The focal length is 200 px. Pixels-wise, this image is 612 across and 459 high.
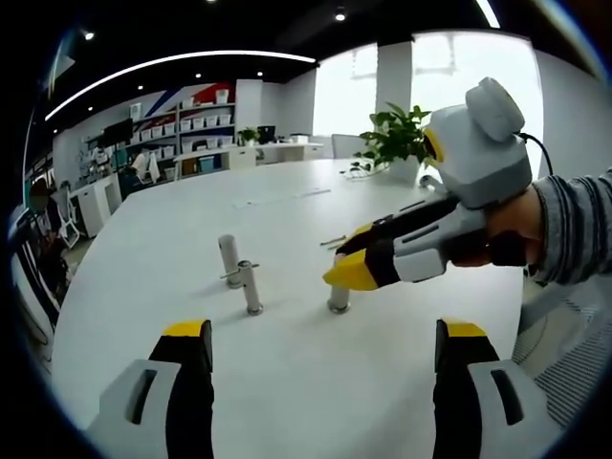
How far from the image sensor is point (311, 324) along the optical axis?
0.629 feet

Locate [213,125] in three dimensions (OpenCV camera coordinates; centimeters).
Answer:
(-249.0, -258.3, 385.1)

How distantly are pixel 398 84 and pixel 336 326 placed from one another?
305.2cm

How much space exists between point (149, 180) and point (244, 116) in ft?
9.10

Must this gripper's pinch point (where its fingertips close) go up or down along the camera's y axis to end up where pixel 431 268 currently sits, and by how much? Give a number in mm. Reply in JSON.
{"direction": "up", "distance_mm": 37}

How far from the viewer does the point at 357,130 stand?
3.13m

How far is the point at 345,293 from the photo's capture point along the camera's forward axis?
0.20 m

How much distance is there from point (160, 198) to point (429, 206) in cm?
78.6

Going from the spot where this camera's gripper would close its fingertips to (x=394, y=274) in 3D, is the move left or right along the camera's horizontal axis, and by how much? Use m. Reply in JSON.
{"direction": "right", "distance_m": 0.049}

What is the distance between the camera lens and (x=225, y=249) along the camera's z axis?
0.679 feet

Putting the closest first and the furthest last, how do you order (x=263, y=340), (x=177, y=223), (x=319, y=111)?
(x=263, y=340) < (x=177, y=223) < (x=319, y=111)

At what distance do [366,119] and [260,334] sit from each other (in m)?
3.50

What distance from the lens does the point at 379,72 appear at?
2.21 m

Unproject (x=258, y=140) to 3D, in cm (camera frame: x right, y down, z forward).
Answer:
(-104.9, -165.6, 318.3)

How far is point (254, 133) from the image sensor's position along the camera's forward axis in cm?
285.9

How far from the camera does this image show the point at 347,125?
3272 millimetres

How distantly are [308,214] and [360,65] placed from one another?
3.73m

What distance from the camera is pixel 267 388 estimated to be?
4.94 inches

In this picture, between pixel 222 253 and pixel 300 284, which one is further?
pixel 300 284

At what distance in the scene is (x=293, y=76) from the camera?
4.17 m

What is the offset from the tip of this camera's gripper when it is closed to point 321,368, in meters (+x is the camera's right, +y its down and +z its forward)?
(-0.001, 0.057, 0.031)

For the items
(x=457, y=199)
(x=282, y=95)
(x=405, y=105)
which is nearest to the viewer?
(x=457, y=199)

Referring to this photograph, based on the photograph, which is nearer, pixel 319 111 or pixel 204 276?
pixel 204 276

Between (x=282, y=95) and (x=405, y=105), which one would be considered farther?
(x=282, y=95)

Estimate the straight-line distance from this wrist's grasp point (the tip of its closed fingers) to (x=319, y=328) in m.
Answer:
0.08

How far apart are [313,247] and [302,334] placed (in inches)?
6.40

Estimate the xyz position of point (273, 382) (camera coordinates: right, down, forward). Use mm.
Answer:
(-37, 123, 131)
